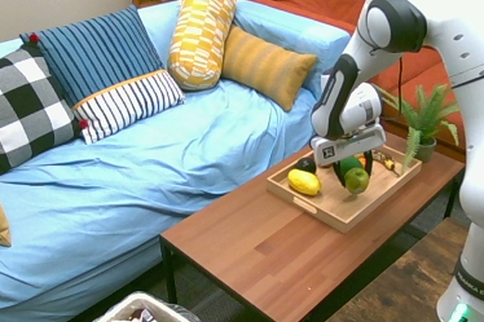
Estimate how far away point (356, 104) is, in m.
1.209
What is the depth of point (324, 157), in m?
1.392
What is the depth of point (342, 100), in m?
1.127
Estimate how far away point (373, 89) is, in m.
1.230
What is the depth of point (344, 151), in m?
1.396
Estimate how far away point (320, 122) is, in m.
1.211
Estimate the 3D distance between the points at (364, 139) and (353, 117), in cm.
19.9
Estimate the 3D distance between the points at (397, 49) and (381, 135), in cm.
39.3
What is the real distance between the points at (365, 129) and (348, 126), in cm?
17.3
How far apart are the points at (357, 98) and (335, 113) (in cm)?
8.9
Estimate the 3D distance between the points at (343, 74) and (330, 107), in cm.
10.0
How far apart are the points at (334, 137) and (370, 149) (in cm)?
23.2
